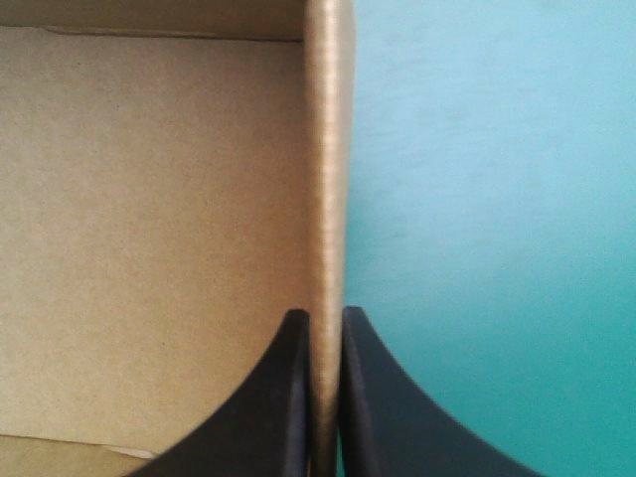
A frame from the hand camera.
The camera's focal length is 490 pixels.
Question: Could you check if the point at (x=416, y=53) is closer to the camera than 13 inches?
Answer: Yes.

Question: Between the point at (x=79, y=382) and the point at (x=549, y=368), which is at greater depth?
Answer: The point at (x=549, y=368).

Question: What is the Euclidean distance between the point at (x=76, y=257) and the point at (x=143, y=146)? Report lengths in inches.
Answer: 2.0 inches.

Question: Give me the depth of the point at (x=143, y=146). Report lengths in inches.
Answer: 6.8 inches.

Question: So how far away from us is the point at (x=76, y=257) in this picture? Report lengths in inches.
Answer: 7.2 inches.

